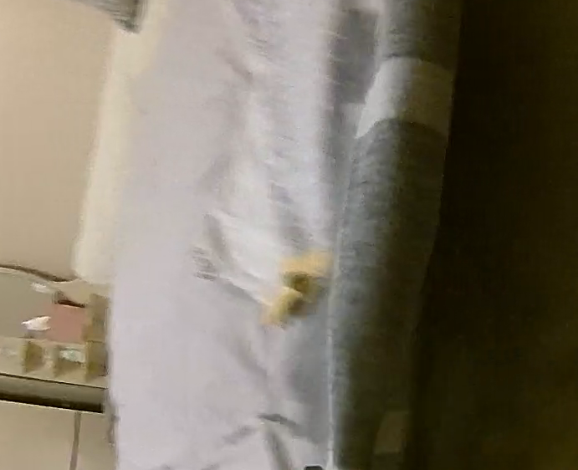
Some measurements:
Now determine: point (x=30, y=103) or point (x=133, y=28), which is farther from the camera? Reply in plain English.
As for point (x=30, y=103) and point (x=133, y=28), the farther away is point (x=30, y=103).
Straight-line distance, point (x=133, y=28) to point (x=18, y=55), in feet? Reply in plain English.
The straight-line distance between point (x=133, y=28) and point (x=18, y=55) is 1.3 ft.
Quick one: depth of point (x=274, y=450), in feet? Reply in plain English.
The camera is separated from point (x=274, y=450) by 1.6 ft.
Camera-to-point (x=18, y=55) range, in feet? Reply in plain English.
The distance from the camera to point (x=18, y=55) is 4.5 ft.
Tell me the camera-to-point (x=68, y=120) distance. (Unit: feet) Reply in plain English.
In this image, the depth of point (x=68, y=120) is roughly 5.0 ft.
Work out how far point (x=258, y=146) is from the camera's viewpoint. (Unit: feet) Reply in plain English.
The camera is separated from point (x=258, y=146) by 1.8 ft.
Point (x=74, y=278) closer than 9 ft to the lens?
Yes.
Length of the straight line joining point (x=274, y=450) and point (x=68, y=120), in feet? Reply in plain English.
The straight-line distance between point (x=274, y=450) and point (x=68, y=120) is 4.1 ft.
